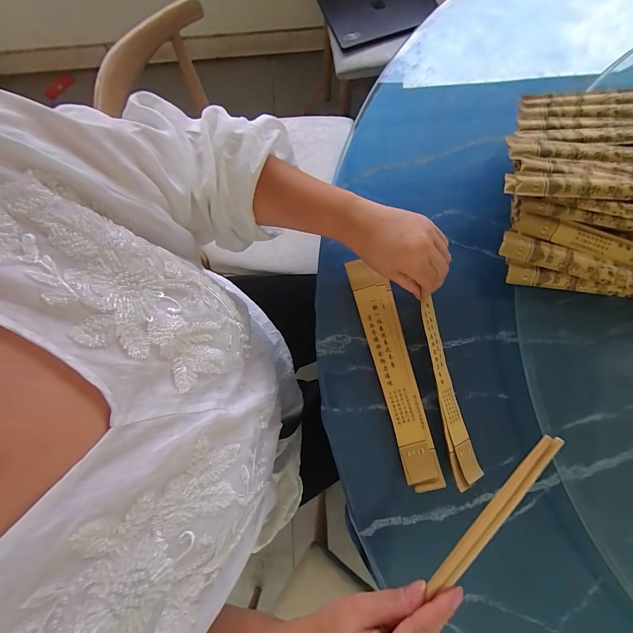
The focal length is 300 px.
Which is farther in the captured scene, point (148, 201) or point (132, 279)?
point (148, 201)

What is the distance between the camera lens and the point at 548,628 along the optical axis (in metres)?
0.31

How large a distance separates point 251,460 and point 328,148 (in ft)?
2.69

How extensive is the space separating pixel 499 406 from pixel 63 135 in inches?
18.97

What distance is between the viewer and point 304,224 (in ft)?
1.10

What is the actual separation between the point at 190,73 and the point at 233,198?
0.57 meters

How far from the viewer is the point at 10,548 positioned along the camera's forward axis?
138 millimetres

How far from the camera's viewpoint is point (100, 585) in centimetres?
16.7

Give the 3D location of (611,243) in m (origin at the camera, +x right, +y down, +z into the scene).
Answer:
(0.326, -0.080, 0.331)

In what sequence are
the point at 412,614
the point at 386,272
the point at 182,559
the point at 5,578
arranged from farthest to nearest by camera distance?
the point at 386,272 > the point at 412,614 > the point at 182,559 > the point at 5,578

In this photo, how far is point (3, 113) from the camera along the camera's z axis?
0.19m

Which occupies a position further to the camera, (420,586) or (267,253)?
(267,253)

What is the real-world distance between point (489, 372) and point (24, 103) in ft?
1.59

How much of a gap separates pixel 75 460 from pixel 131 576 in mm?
80

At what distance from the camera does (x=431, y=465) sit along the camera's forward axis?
0.33 m

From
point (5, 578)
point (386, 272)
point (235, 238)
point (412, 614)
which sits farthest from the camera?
point (235, 238)

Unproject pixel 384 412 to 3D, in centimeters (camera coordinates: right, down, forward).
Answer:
(8.1, 11.6, 36.0)

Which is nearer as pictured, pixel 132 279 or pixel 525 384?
pixel 132 279

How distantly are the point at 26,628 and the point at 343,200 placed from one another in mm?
360

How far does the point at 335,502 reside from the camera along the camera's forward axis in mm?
1008

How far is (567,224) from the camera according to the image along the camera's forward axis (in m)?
0.33

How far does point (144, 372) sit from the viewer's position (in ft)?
0.70

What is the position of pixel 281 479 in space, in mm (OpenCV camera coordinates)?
(-56, 263, 483)
